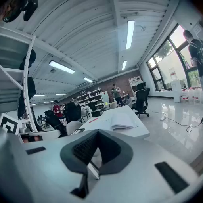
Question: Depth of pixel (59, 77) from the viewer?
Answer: 8.8 ft from the camera.

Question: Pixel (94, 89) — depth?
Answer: Maybe 15.4 ft.

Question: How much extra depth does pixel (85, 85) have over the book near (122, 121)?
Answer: It's 13.4 ft deeper.

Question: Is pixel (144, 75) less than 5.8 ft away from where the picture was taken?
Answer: no

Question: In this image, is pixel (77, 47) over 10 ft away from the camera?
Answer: no

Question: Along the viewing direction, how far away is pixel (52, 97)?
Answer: It's 13.7 ft away.

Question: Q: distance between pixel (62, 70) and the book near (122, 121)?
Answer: It comes to 10.6 ft.

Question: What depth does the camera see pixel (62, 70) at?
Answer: Pixel (62, 70) sits about 7.7 ft away.

